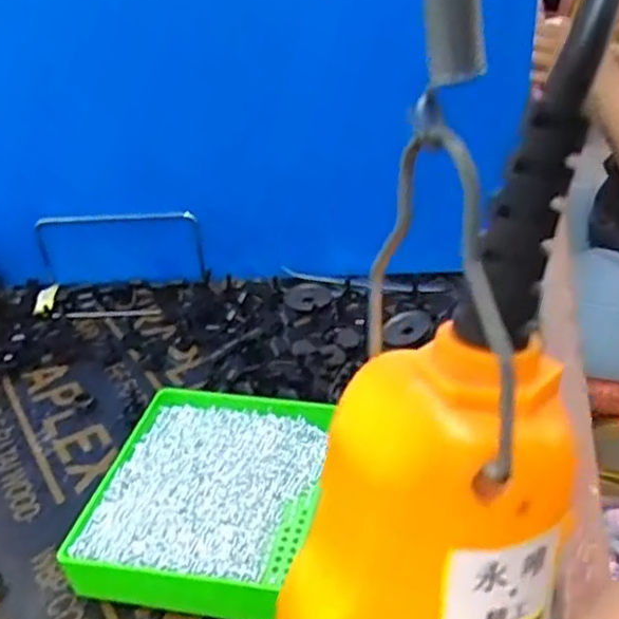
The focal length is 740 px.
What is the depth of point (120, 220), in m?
0.678
